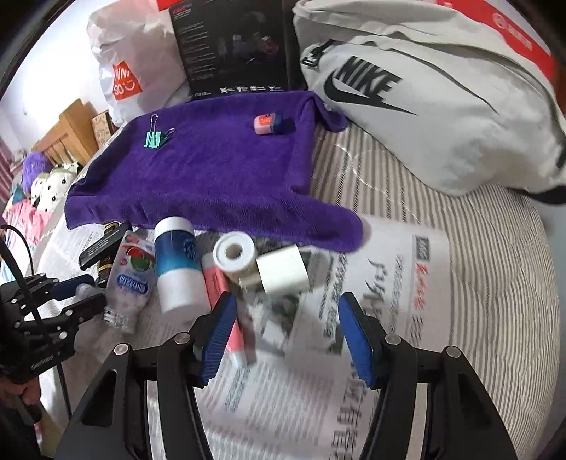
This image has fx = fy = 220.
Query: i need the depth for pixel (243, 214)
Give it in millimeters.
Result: 153 mm
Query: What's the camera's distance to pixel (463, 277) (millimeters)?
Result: 142 mm
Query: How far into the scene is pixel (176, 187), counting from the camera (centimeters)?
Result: 21.1 cm
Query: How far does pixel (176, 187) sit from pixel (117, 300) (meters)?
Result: 0.136 m
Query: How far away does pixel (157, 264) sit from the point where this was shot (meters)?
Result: 0.134 m
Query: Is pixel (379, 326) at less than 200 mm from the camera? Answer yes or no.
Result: yes
